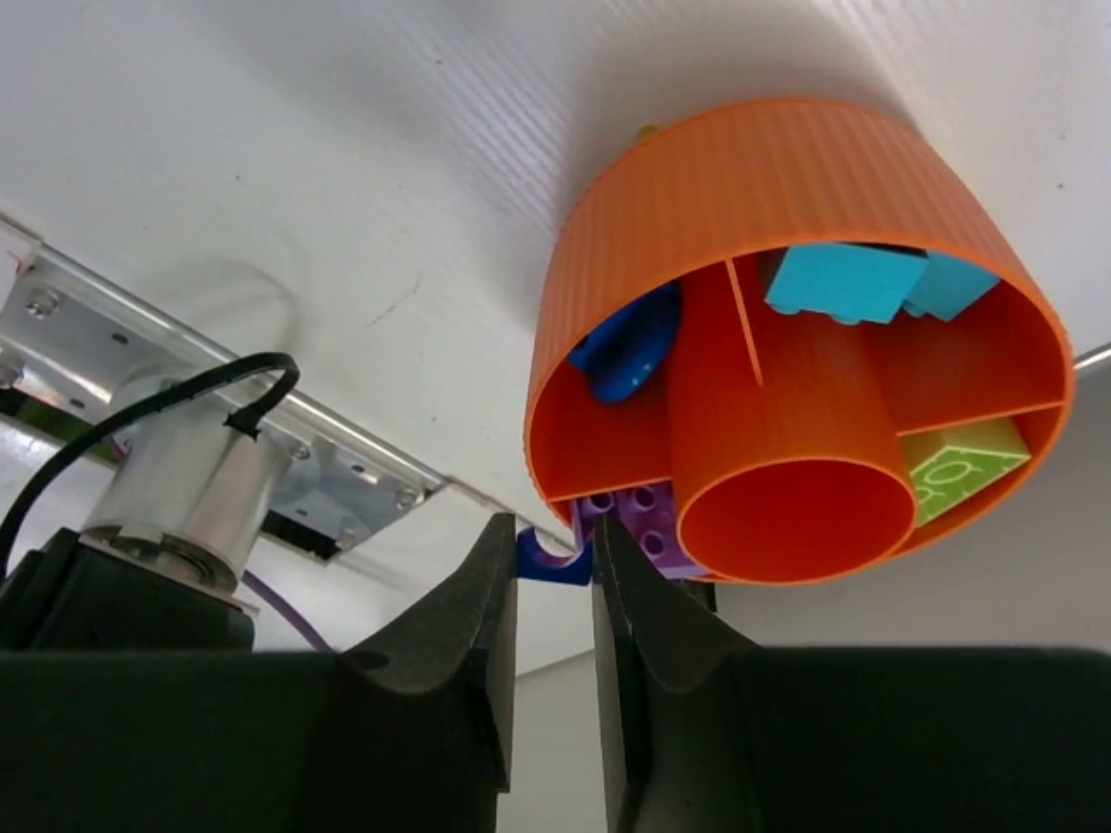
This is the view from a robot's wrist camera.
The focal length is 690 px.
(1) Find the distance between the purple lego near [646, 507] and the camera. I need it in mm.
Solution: About 220 millimeters from the camera.
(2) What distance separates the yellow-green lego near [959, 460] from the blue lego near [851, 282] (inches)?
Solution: Roughly 3.0 inches in a straight line.
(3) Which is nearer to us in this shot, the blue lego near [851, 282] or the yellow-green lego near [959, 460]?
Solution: That would be the blue lego.
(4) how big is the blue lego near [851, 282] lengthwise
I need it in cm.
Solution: It's 3.2 centimeters long.
